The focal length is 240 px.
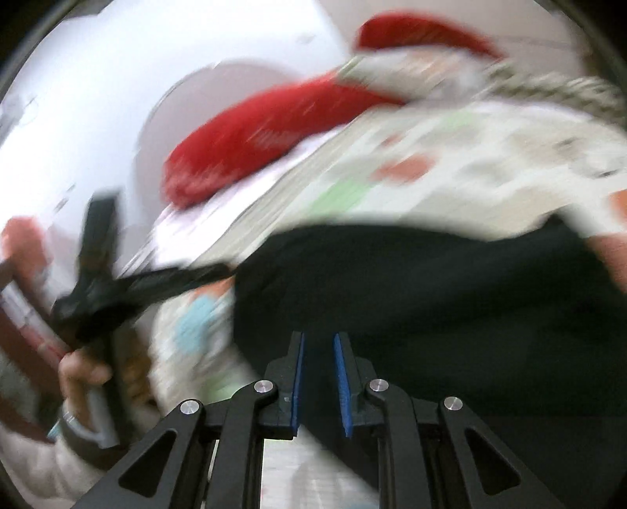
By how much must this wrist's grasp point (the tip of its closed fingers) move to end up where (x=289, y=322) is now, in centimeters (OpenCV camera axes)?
(-2.3, 0.2, 7.0)

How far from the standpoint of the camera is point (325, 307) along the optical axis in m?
0.189

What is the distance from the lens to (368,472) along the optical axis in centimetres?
10.5

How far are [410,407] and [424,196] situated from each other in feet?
0.815

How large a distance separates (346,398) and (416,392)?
68mm

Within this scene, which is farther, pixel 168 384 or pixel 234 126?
pixel 234 126

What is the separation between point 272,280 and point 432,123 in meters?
0.425

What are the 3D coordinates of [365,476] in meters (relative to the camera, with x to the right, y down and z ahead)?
(0.029, 0.119, 0.105)

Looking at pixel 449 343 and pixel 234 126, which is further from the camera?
pixel 234 126

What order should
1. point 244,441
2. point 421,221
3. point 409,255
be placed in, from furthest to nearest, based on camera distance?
1. point 421,221
2. point 409,255
3. point 244,441

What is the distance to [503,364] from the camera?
0.333 feet

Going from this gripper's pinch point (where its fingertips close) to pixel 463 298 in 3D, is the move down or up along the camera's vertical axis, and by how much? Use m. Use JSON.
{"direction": "up", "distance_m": 0.023}

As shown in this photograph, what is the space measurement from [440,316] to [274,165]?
2.312 feet

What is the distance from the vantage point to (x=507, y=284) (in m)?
0.118

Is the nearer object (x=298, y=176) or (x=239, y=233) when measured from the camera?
(x=239, y=233)

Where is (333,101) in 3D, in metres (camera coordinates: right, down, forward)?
(0.052, -0.510, 0.566)

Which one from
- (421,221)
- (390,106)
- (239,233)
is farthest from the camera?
(390,106)

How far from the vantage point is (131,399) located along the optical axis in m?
0.141

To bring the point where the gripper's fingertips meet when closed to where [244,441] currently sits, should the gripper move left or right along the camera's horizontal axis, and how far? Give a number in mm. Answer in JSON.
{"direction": "left", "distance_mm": 19}

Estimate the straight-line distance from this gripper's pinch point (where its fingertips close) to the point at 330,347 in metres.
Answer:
0.040

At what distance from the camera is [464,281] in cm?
13.5

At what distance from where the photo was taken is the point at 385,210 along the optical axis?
0.872 ft

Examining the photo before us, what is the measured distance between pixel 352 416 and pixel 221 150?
2.668 feet

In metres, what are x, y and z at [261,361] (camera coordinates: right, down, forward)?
(-0.045, 0.071, 0.192)

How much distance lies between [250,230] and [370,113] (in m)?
0.475

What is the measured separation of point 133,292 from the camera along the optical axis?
131 mm

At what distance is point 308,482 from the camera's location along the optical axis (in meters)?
0.115
